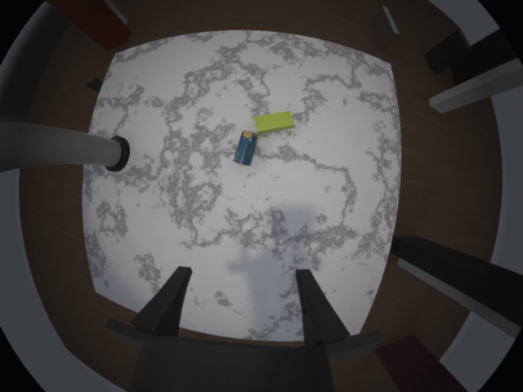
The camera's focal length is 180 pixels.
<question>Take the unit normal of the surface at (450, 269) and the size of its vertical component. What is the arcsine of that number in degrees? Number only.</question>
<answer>0</answer>
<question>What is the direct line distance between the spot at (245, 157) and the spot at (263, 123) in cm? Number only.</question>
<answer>8</answer>
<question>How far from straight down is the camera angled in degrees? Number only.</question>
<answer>3</answer>
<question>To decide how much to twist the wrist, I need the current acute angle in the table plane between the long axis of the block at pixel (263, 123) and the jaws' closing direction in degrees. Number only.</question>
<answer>12</answer>
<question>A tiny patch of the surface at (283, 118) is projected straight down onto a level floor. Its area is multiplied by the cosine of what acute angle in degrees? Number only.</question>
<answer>0</answer>
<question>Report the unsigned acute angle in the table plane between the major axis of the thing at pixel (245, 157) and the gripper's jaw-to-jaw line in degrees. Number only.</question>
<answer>75</answer>
